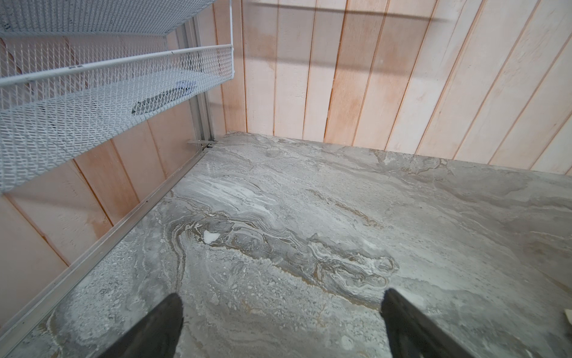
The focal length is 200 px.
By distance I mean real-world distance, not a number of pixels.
- how far the point at (410, 44) from the point at (481, 128)
- Around 0.216 m.
- how far the point at (519, 106) from the point at (391, 93)
- Around 0.225 m.
- how far the point at (493, 46) from the point at (495, 213)
- Around 0.260 m.
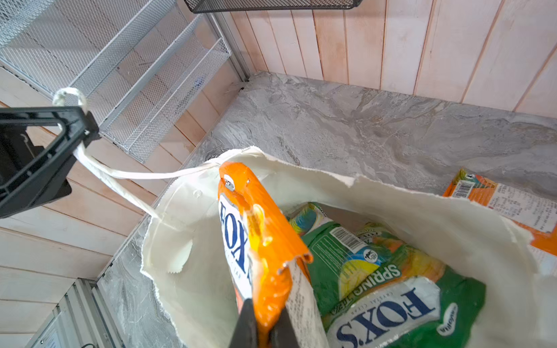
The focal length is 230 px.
- how far the point at (262, 86) from the point at (361, 146)
- Around 0.358 m.
- how far the point at (377, 106) from the point at (453, 81)
- Around 0.126 m.
- how far the point at (23, 245) from the point at (44, 284)
- Around 0.118 m.
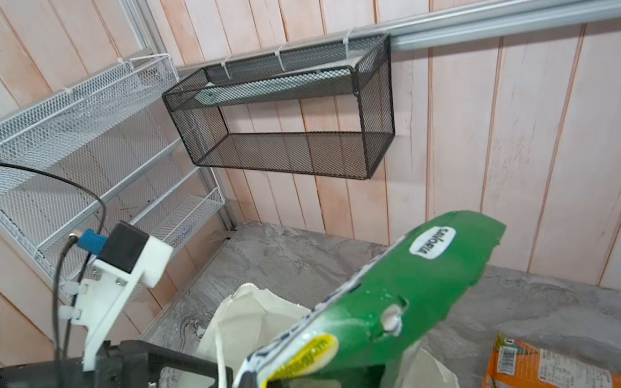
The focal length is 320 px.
- how far the point at (14, 73) from the point at (466, 183)
- Around 0.737 m.
- how far the point at (323, 203) from the point at (10, 190)
- Around 0.558 m.
- how far the point at (84, 20) from the point at (3, 122)
- Around 0.233 m.
